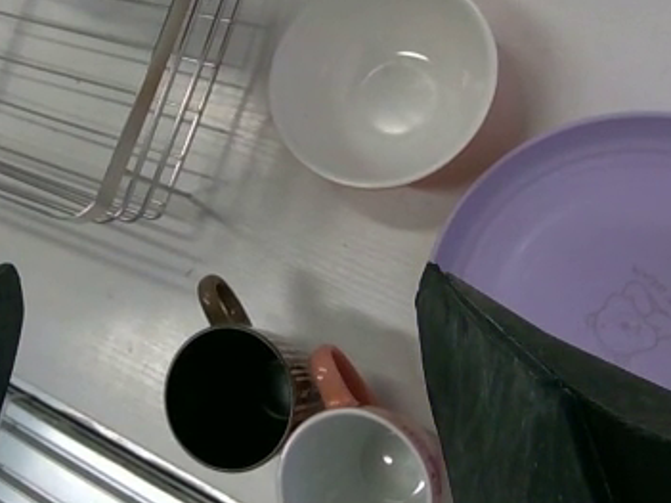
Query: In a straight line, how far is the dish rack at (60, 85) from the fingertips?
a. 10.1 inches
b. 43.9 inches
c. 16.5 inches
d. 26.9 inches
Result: c.
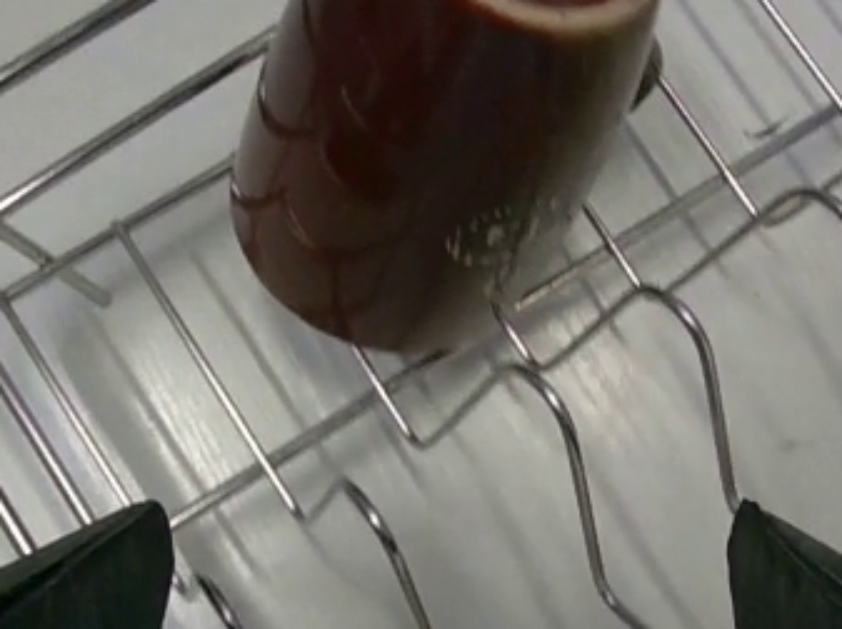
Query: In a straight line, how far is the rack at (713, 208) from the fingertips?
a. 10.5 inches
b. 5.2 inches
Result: b.
